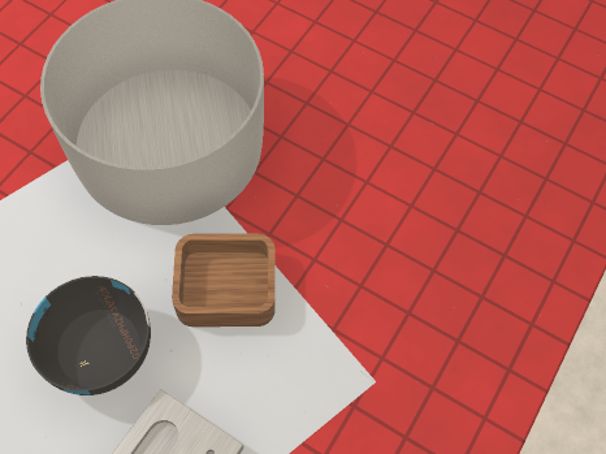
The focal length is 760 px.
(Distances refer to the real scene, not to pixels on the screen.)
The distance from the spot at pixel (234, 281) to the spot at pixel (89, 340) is 11.7 cm.
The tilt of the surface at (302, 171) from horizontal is 0°.
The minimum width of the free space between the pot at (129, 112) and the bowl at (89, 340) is 6.5 cm.
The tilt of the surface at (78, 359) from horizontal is 0°.
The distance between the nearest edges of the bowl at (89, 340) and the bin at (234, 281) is 2.0 cm.
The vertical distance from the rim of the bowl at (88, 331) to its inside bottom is 3.5 cm.
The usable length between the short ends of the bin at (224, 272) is 6.6 cm.
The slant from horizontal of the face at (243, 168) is 87°.
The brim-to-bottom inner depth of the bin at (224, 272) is 2.3 cm.
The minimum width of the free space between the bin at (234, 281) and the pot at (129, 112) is 2.4 cm.
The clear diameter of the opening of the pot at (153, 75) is 16.3 cm.
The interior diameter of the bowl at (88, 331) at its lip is 8.2 cm.
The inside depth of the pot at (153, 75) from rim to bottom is 8.8 cm.
